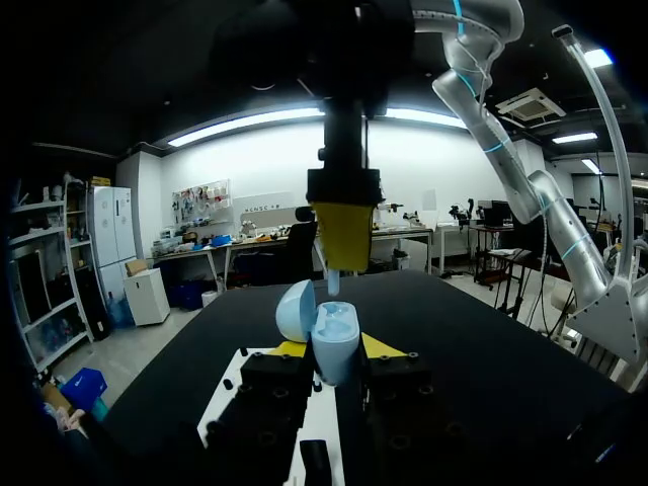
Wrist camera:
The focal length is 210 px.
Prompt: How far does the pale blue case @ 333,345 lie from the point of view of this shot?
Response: 0.3 ft

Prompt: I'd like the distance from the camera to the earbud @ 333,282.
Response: 0.4 ft

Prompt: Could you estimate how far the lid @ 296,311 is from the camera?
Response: 0.3 ft

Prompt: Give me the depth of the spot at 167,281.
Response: 7.7 ft

